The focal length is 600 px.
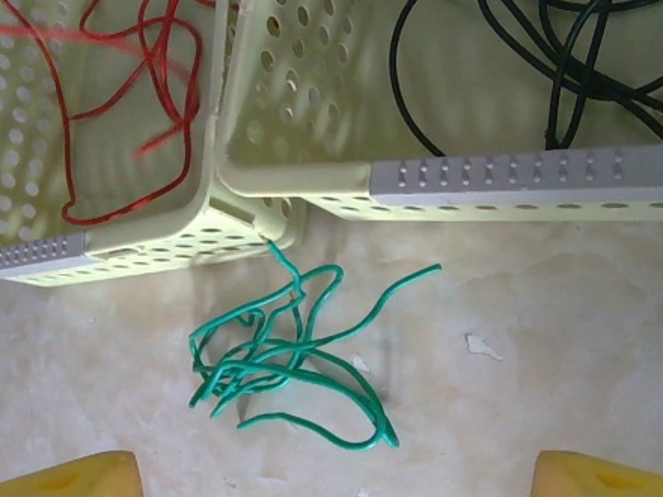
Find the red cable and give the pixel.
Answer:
(143, 71)

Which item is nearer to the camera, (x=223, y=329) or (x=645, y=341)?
(x=645, y=341)

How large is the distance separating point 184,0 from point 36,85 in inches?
4.41

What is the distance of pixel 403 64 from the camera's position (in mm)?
280

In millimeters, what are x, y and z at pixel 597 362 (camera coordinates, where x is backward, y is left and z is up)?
(-210, -95, -41)

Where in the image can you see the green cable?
(288, 356)

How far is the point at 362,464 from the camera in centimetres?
24.4

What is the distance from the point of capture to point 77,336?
0.35 metres

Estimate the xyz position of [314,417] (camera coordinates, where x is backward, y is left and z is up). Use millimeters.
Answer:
(-260, 8, -75)

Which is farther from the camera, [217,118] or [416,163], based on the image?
[217,118]

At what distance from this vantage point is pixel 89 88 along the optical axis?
1.334ft

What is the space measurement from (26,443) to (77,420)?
4.6 cm

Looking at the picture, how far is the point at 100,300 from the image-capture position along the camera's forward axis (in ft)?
1.15

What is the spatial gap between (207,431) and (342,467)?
0.250 feet

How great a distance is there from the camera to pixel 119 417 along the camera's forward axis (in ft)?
1.04

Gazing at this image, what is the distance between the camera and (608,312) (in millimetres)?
212

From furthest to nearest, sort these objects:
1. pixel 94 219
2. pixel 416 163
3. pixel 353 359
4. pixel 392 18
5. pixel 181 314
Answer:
pixel 94 219 > pixel 181 314 > pixel 392 18 > pixel 353 359 > pixel 416 163

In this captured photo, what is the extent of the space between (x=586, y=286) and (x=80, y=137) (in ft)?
1.08

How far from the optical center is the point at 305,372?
10.23 inches
